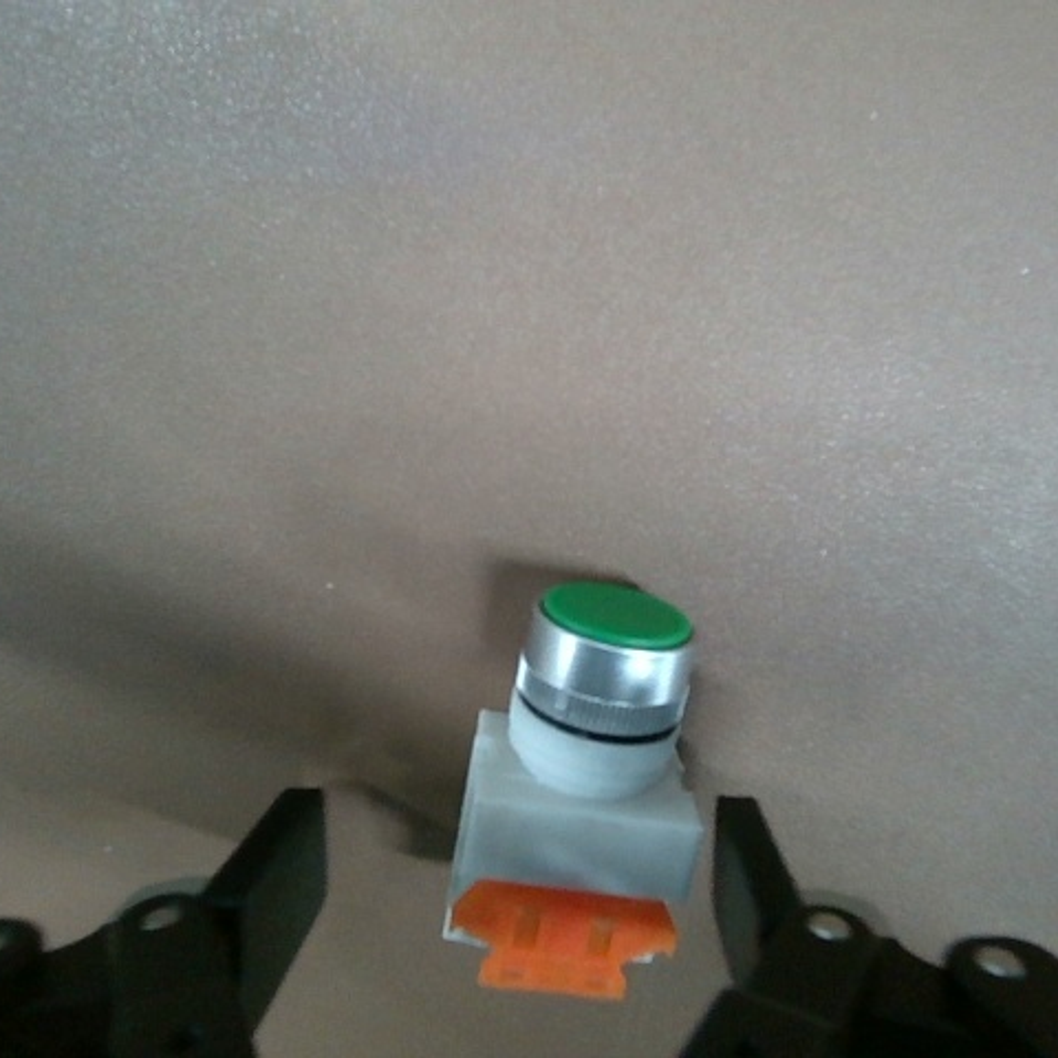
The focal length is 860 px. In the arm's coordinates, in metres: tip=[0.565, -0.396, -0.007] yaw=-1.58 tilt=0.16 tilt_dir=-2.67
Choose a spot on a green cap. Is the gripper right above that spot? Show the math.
Green cap: pixel (613, 613)
Spot straight below the gripper: (519, 861)
Offset right in the picture ~ 0.016 m
Offset up in the picture ~ 0.055 m
Picture right, in the arm's axes = (cos(yaw), sin(yaw)) = (cos(-1.58), sin(-1.58)) = (-0.009, -1.000)
Picture up, in the arm's axes = (-sin(yaw), cos(yaw)) = (1.000, -0.009)
Move = offset right * picture right + offset up * picture up = 0.016 * (-0.009, -1.000) + 0.055 * (1.000, -0.009) = (0.055, -0.016) m
New position = tip + move = (0.565, -0.396) + (0.055, -0.016) = (0.620, -0.412) m
Distance to move = sqrt(0.055**2 + (-0.016)**2) = 0.057 m
Lined up (within 0.02 m)? 0.057 >= 0.02, so no
